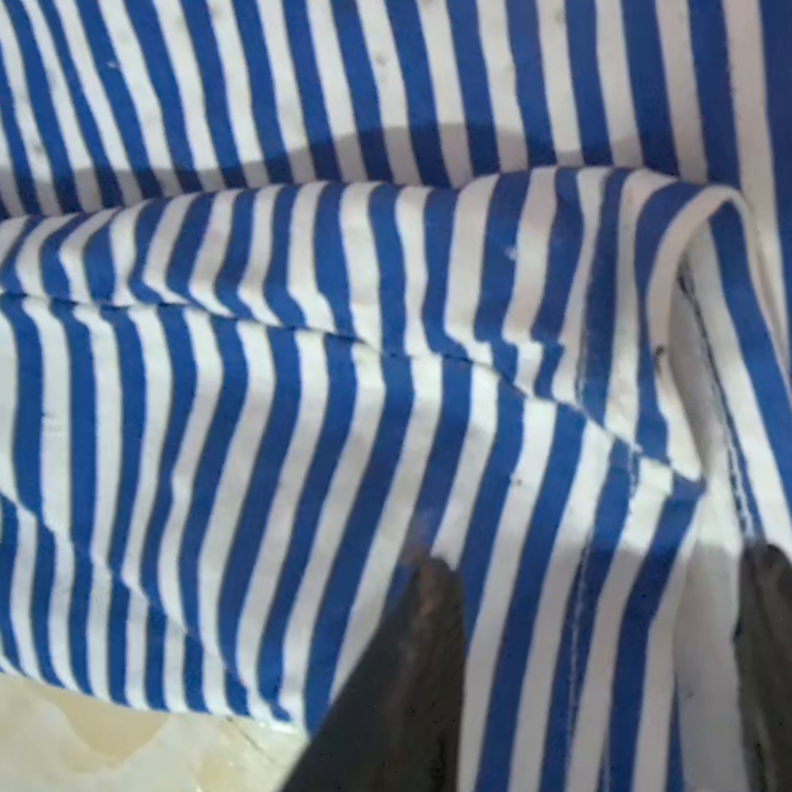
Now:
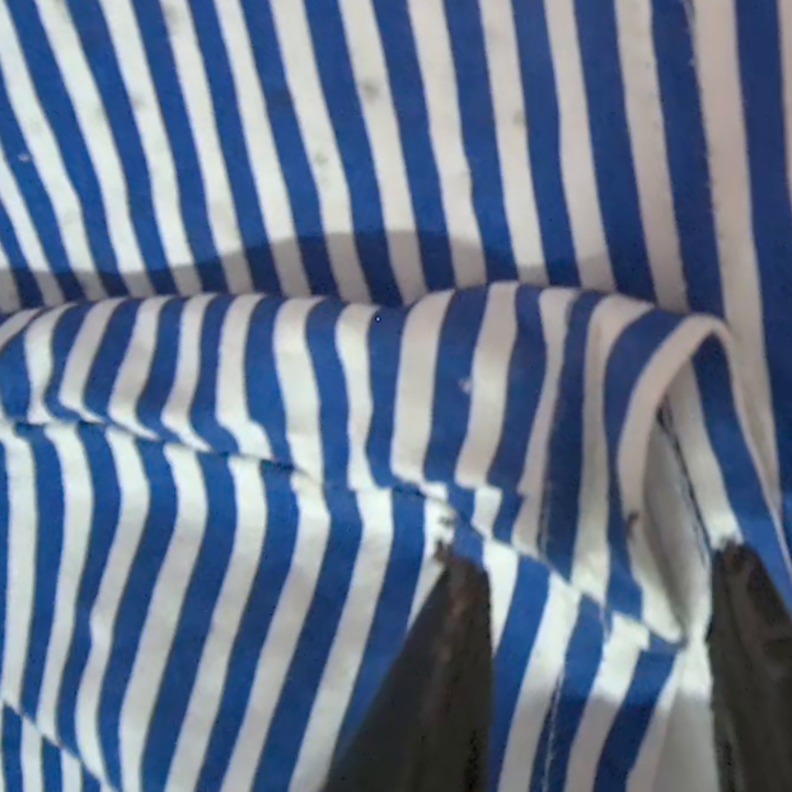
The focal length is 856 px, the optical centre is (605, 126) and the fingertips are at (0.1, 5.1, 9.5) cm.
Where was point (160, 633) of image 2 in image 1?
[234, 490]
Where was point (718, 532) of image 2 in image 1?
[735, 396]
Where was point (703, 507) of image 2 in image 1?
[720, 365]
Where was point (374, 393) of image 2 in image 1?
[429, 264]
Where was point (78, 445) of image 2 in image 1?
[158, 325]
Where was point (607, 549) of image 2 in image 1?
[637, 390]
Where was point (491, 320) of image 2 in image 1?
[533, 197]
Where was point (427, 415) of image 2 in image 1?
[477, 281]
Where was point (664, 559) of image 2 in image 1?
[687, 401]
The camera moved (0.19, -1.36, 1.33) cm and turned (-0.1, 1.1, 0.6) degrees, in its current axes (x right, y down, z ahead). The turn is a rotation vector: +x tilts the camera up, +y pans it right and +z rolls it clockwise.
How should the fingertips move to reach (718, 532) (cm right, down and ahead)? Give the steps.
Match in image 1: (735, 396)
Lens distortion: small
Corrected for the turn = (735, 396) rotated by (0.1, -1.1, -0.6) degrees = (721, 392)
Shift in y = 392 - 532 = -140 px
Pixels from centre = 392 - 126 = 266 px
Depth = (focal length * move down - pixels from centre * move ahead) / shift = (856 * (-1.36) - 266 * 1.33) / (-140) = (-1164.16 - 353.78) / (-140) = -1517.94 / (-140) = 10.8 cm
Right of the camera: about 1.4 cm
Down from the camera: about 4.8 cm
From the fingertips = (right, down, depth) - fingertips = (1.4, 4.8, 10.8) - (0.1, 5.1, 9.5) = (1.3, -0.3, 1.3) cm
Between the fingers? maybe
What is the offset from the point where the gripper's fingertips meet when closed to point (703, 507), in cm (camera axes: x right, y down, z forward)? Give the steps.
Match in image 1: (720, 365)
Lens distortion: small
Corrected for the turn = (720, 365) rotated by (0.1, -1.1, -0.6) degrees = (706, 362)
Shift in y = 362 - 507 = -145 px
Pixels from centre = 362 - 126 = 236 px
Depth = (focal length * move down - pixels from centre * move ahead) / shift = (856 * (-1.36) - 236 * 1.33) / (-145) = (-1164.16 - 313.88) / (-145) = -1478.04 / (-145) = 10.2 cm
Right of the camera: about 1.2 cm
Down from the camera: about 4.2 cm
From the fingertips = (right, down, depth) - fingertips = (1.2, 4.2, 10.2) - (0.1, 5.1, 9.5) = (1.1, -0.9, 0.7) cm
Between the fingers? maybe
